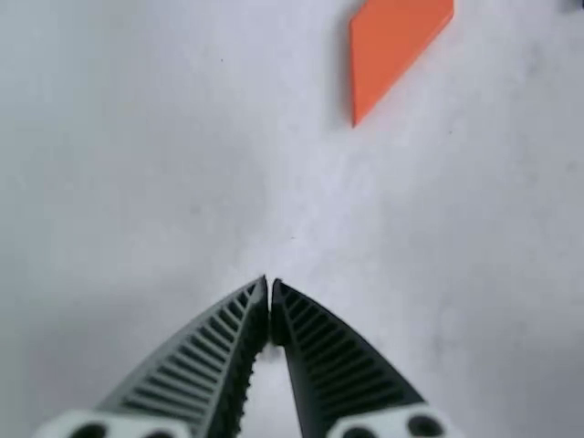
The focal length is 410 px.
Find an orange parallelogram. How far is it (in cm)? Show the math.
Pixel: (397, 46)
Opposite edges: (351, 16), (408, 67)
Size in pixels = sqrt((408 - 351)**2 + (67 - 16)**2) = 76 px
Actual size ~ 2.5 cm
Distance = focal length * actual size / size in pixels = 410 * 2.5 / 76 = 13.5 cm
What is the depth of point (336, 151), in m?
0.149
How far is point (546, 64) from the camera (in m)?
0.143
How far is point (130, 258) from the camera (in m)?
0.155
